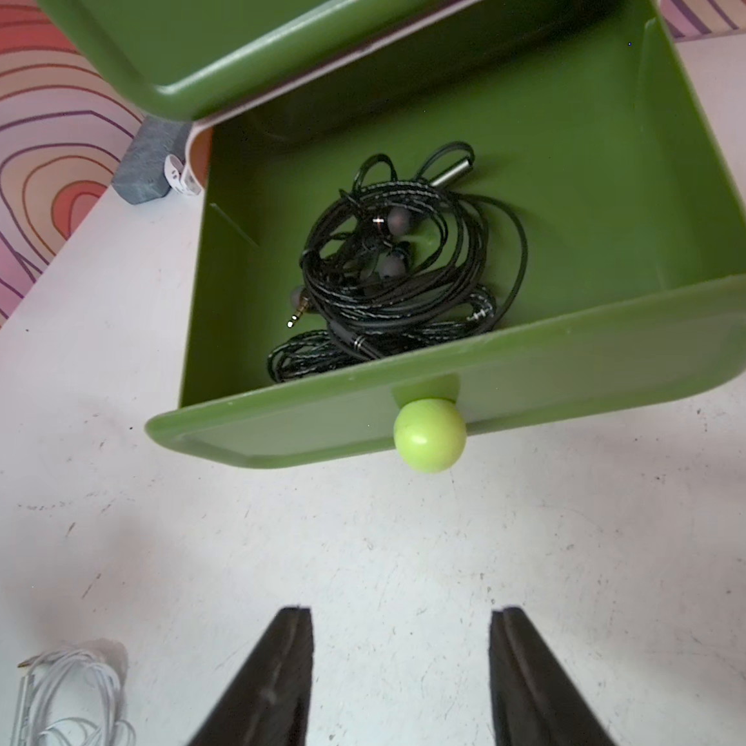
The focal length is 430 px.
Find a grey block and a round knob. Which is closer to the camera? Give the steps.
Grey block: pixel (138, 184), depth ≈ 51.2 cm
Round knob: pixel (431, 428), depth ≈ 13.8 cm
Comparison: 13.8 < 51.2
Closer to the camera: round knob
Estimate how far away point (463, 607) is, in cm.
20.8
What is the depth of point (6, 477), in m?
0.389
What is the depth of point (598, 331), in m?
0.104
